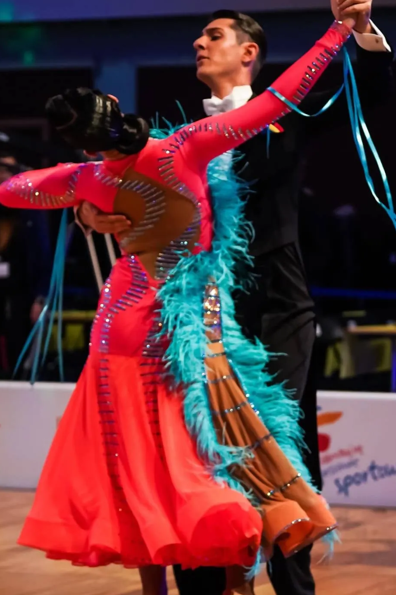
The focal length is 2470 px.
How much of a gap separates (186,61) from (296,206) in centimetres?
1034

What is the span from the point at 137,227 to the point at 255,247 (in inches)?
16.9

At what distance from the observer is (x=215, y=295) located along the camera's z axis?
19.5 ft

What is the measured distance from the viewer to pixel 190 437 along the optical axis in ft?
18.9

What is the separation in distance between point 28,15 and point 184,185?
10900mm

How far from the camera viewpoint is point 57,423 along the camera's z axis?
1098 cm

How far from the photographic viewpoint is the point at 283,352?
611 centimetres

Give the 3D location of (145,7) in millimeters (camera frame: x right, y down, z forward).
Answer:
(-339, -1856, 15850)

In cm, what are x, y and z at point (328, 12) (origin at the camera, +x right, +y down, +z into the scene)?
(81, -176, 1527)

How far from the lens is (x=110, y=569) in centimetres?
799

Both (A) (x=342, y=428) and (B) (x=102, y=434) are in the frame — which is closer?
(B) (x=102, y=434)

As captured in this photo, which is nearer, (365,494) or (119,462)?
(119,462)

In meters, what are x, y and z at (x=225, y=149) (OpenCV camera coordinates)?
(0.06, -0.34, 5.62)

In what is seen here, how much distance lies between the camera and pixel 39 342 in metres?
7.29

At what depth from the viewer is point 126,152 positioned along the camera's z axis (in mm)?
5681

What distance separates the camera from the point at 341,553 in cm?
849

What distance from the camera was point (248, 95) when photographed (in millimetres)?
6165

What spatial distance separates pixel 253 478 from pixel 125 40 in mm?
11226

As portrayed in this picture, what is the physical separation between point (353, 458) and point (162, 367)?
4.52 m

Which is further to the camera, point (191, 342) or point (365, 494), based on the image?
point (365, 494)

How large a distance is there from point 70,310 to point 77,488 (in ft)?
32.6
